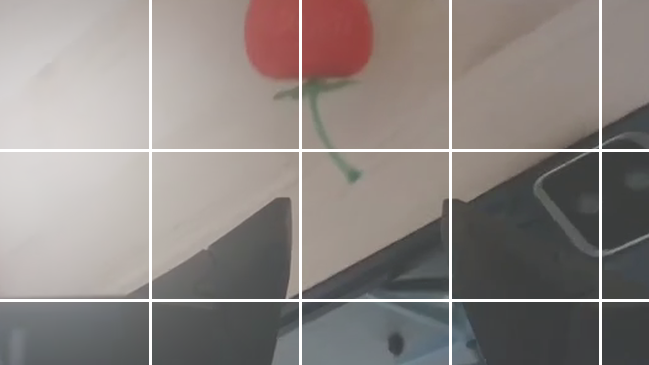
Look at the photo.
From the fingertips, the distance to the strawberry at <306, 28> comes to 5.6 cm.
